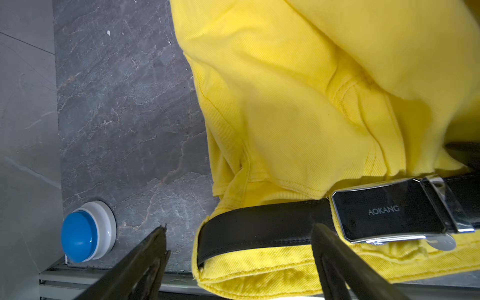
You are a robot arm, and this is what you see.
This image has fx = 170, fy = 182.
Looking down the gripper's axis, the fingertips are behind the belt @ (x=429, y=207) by 0.033 m.
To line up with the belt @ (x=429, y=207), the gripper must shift right.
